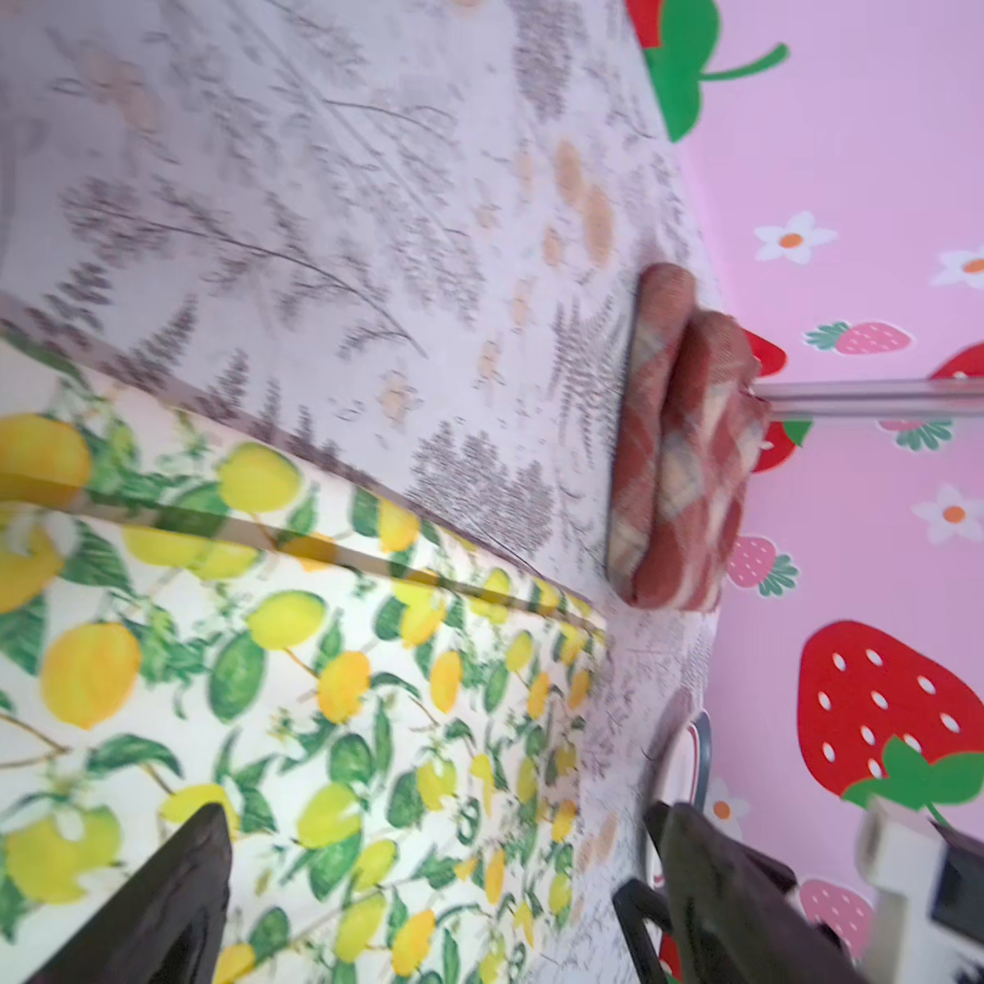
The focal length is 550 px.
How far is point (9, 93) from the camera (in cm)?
11.4
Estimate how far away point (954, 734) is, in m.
0.553
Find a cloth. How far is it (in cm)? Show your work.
Pixel: (694, 418)
Endpoints: (667, 607), (709, 312)
Apparent size = sqrt((709 - 667)^2 + (607 - 312)^2) = 298 px
True size: about 19.0 cm
Distance from the camera = focal length * true size / apparent size = 550 * 19.0 / 298 = 35.1 cm
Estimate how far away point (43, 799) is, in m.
0.127
